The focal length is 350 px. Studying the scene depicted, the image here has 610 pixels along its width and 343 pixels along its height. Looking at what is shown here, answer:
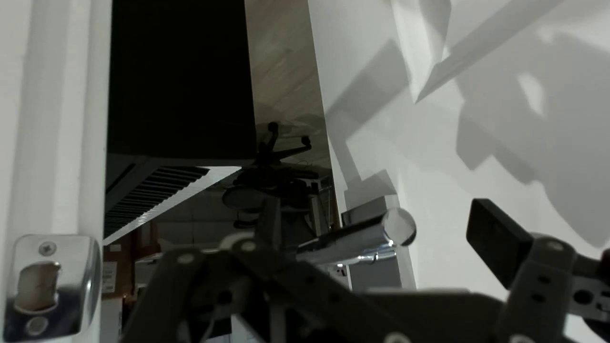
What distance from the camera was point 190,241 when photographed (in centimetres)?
334.9

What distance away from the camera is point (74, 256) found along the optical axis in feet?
0.702

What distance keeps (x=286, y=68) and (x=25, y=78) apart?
81.00 inches

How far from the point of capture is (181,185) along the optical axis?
813 mm

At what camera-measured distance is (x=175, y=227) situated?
343.1 cm

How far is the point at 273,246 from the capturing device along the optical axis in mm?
121

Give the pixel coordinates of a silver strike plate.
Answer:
(74, 281)

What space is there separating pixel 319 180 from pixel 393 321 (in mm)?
4603

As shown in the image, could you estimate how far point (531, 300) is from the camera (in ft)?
0.274

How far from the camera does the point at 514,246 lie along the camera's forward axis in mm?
126

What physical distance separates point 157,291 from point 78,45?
9.33 inches

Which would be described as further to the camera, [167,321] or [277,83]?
[277,83]

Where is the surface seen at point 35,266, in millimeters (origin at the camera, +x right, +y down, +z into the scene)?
(-156, 54, 200)

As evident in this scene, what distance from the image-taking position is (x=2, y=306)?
185 millimetres

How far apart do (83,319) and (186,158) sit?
426mm

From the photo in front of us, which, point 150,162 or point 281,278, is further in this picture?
point 150,162

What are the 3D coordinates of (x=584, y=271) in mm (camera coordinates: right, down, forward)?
(88, 32, 112)
